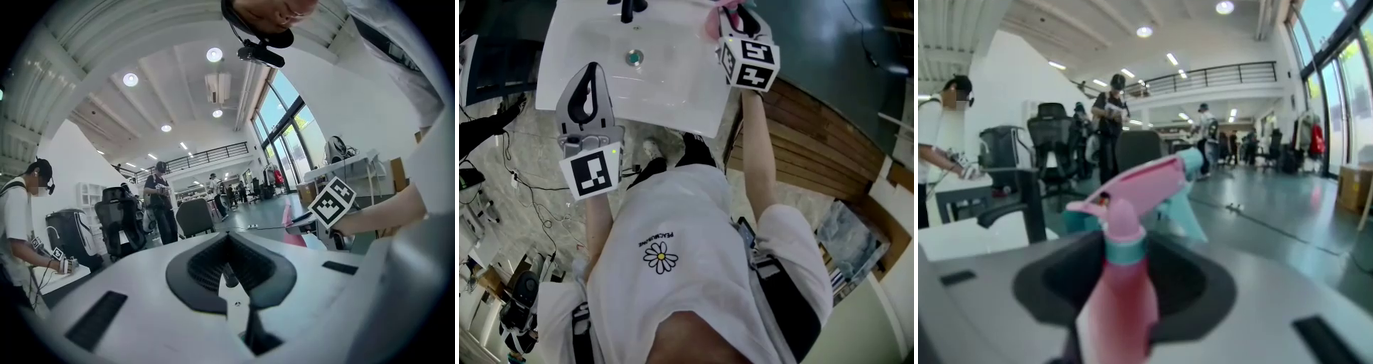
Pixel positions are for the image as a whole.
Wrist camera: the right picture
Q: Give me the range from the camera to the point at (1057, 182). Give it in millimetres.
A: 1547 mm
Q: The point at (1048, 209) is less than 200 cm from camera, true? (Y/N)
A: Y
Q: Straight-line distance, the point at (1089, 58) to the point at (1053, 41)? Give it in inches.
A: 94.3 in
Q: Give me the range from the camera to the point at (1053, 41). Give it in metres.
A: 4.313 m
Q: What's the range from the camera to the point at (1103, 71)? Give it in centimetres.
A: 658.5 cm
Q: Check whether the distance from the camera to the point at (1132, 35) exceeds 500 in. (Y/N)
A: N
